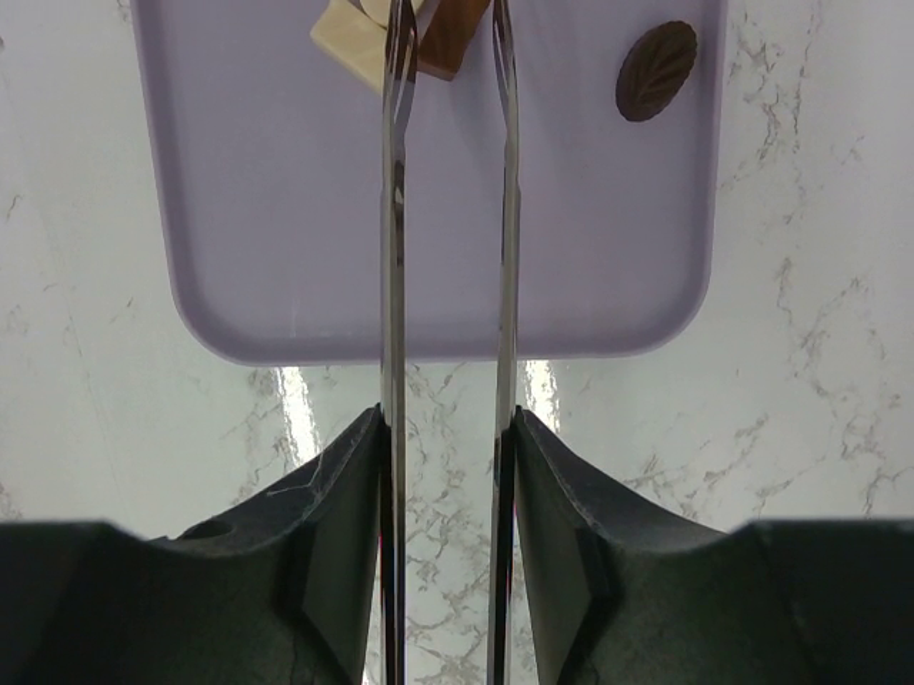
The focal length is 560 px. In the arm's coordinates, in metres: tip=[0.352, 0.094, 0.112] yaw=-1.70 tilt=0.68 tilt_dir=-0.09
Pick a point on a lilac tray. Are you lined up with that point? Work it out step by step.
Lilac tray: pixel (267, 132)
Where the gripper would land if lowered vertically: (455, 349)
Error right in the picture ~ -0.076 m
Error up in the picture ~ 0.091 m
Picture right, in the arm's axes = (cos(yaw), sin(yaw)) = (cos(-1.70), sin(-1.70)) = (-0.129, -0.992)
Picture up, in the arm's axes = (-sin(yaw), cos(yaw)) = (0.992, -0.129)
Move = error right * picture right + error up * picture up = -0.076 * (-0.129, -0.992) + 0.091 * (0.992, -0.129) = (0.100, 0.064) m
Goal = tip + move = (0.352, 0.094) + (0.100, 0.064) = (0.452, 0.158) m
Length of the move = sqrt(0.100**2 + 0.064**2) = 0.119 m
Lined up (within 0.02 m)? 0.119 >= 0.02, so no
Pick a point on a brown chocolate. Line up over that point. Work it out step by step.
Brown chocolate: pixel (659, 64)
Where the gripper would land if lowered vertically: (455, 349)
Error right in the picture ~ 0.076 m
Error up in the picture ~ 0.111 m
Picture right, in the arm's axes = (cos(yaw), sin(yaw)) = (cos(-1.70), sin(-1.70)) = (-0.129, -0.992)
Picture up, in the arm's axes = (-sin(yaw), cos(yaw)) = (0.992, -0.129)
Move = error right * picture right + error up * picture up = 0.076 * (-0.129, -0.992) + 0.111 * (0.992, -0.129) = (0.100, -0.090) m
Goal = tip + move = (0.352, 0.094) + (0.100, -0.090) = (0.452, 0.004) m
Length of the move = sqrt(0.100**2 + (-0.090)**2) = 0.135 m
Lined up before the move (within 0.02 m)? 0.135 >= 0.02, so no
